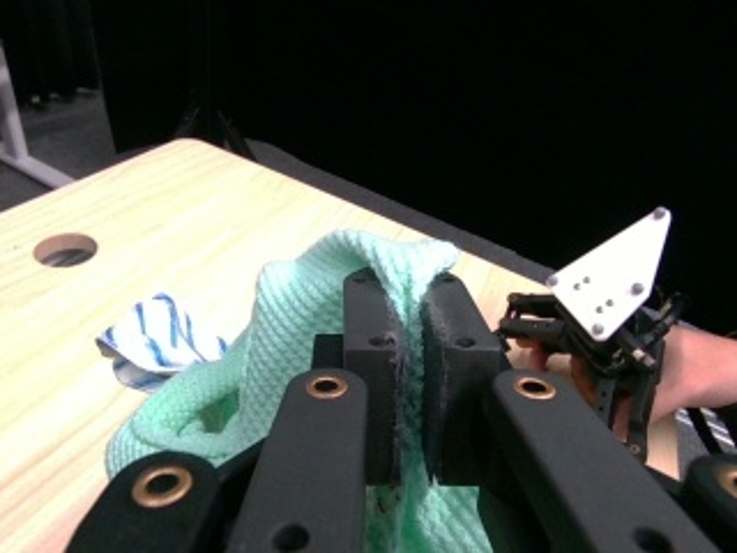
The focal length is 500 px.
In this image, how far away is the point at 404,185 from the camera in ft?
4.866

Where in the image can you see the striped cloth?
[153,335]

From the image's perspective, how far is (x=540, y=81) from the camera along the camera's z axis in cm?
117.1

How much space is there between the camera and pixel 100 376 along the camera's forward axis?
0.336m

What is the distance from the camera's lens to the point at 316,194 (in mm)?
579

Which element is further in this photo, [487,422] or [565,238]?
[565,238]

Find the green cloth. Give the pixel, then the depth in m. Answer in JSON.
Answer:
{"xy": [328, 312], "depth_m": 0.125}

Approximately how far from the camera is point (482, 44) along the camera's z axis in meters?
1.192

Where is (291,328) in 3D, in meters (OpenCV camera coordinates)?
(-0.019, 0.013, 0.125)

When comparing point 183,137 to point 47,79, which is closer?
point 183,137

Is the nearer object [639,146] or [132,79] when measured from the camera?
[639,146]

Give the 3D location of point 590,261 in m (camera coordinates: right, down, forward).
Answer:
(0.140, -0.009, 0.319)

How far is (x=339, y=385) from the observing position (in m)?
0.072

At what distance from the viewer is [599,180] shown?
1.214 m

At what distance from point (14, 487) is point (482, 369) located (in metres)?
0.305

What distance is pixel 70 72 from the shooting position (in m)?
2.104

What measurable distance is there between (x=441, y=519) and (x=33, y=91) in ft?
8.174

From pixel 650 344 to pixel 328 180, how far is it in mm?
1512

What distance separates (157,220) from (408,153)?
3.400 feet
